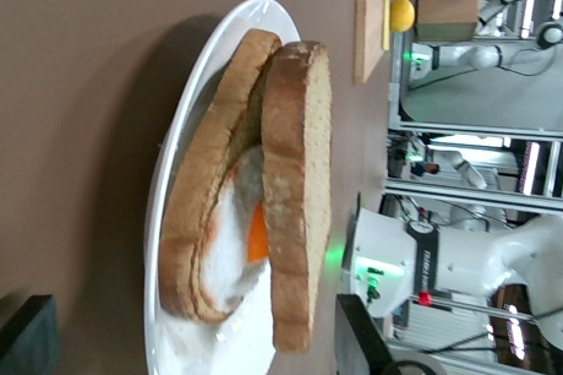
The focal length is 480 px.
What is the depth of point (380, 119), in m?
1.173
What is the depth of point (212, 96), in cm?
20.6
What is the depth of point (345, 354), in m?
0.133
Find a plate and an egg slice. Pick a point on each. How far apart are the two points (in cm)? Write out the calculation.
Plate: pixel (207, 368), depth ≈ 23.4 cm
Egg slice: pixel (235, 249), depth ≈ 22.4 cm
Gap in the image plane ≈ 6.3 cm
Depth gap = 23.4 - 22.4 = 1.0 cm
Total distance = √(gap in the image plane² + depth gap²) = √(6.3² + 1.0²) = 6.4 cm
